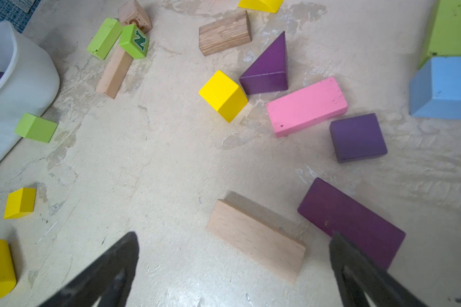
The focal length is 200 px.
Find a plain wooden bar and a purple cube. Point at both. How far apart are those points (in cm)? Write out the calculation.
Plain wooden bar: pixel (261, 241), depth ≈ 14.8 cm
Purple cube: pixel (358, 140), depth ≈ 14.6 cm
Difference across the image ≈ 10.2 cm
Depth difference = 14.8 - 14.6 = 0.2 cm
Straight-line distance = √(difference across the image² + depth difference²) = √(10.2² + 0.2²) = 10.2 cm
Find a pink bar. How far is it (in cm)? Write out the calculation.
Pixel: (313, 104)
Edge pixels: (299, 89), (313, 125)
Apparent span = √((313 - 299)² + (125 - 89)²) = 39 px
Physical span ≈ 3.2 cm
Depth = focal length × physical span / apparent span = 200 × 3.2 / 39 = 16.4 cm
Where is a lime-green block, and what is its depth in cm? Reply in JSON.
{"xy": [460, 16], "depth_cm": 14.7}
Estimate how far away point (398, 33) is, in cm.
17.3
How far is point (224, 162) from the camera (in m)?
0.19
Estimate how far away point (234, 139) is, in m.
0.20
